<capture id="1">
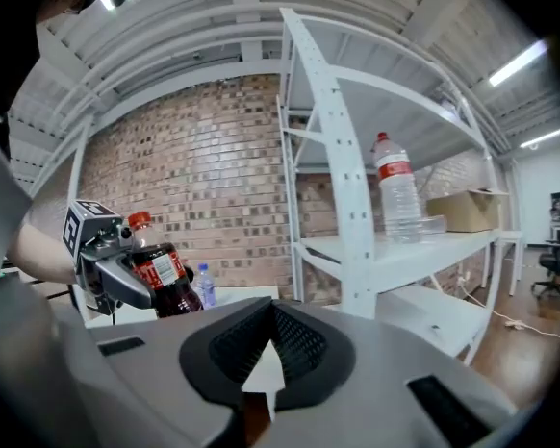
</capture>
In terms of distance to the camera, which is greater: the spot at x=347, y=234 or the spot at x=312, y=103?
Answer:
spot at x=312, y=103
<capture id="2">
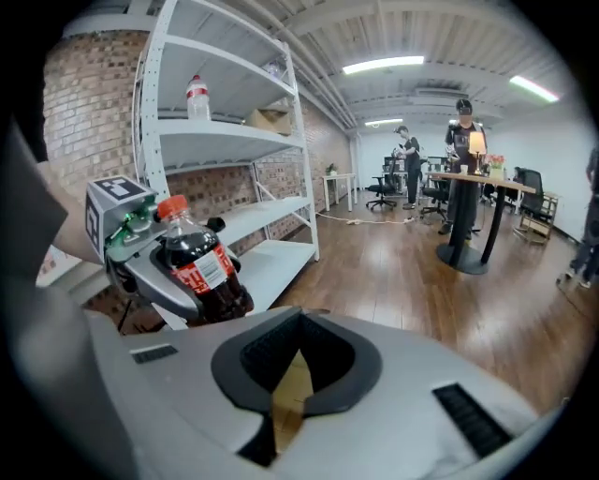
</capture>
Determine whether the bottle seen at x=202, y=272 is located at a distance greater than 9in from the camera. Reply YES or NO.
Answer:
NO.
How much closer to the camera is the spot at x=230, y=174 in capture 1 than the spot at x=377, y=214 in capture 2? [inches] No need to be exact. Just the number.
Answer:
59
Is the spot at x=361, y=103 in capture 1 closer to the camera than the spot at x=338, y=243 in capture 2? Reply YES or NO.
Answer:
YES.
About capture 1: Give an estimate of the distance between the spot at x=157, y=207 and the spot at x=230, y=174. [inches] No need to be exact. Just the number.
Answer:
22
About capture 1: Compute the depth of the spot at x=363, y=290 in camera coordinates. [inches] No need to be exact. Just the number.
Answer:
8
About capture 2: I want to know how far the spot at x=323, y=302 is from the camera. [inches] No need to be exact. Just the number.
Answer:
34
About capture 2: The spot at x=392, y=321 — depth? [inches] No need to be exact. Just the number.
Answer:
25
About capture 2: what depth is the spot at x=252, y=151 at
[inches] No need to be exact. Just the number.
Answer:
33
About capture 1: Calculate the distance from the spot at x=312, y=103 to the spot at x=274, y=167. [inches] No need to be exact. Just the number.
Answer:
20
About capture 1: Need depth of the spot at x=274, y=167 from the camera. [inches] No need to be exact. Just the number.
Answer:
34
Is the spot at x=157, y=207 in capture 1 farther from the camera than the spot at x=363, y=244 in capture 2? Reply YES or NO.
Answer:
NO.
